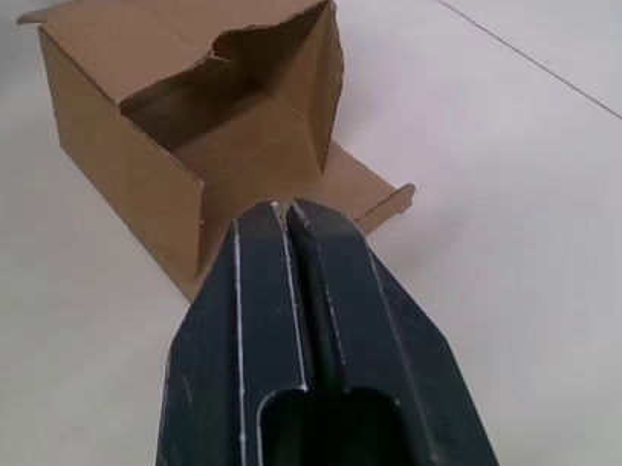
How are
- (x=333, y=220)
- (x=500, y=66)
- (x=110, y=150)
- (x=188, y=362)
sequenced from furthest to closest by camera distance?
(x=500, y=66)
(x=110, y=150)
(x=333, y=220)
(x=188, y=362)

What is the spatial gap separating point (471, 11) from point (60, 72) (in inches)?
9.55

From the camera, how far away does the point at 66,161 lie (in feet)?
0.898

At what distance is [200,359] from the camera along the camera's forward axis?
0.207 ft

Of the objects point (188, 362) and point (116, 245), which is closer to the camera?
point (188, 362)

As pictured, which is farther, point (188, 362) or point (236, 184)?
point (236, 184)

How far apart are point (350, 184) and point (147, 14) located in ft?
0.378

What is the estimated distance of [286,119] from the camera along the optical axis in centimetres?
29.7

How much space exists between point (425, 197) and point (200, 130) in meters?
0.111

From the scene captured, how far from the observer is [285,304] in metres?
0.068

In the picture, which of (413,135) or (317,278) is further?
(413,135)

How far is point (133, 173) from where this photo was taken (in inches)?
9.04

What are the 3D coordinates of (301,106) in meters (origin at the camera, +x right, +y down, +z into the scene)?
(-0.005, -0.063, 0.294)

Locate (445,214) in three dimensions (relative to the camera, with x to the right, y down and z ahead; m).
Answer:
(0.057, -0.008, 0.265)

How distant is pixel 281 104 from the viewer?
30.3cm

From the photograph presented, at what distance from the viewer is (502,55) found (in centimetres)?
33.3

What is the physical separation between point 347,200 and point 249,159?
51 mm

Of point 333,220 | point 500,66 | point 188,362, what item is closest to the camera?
point 188,362

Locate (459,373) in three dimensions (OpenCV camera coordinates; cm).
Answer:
(1.6, 1.5, 6.7)

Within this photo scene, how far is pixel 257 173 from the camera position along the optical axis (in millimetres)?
276

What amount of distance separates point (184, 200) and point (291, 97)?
0.109 metres

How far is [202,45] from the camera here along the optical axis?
22.9cm

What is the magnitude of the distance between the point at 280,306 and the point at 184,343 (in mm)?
11
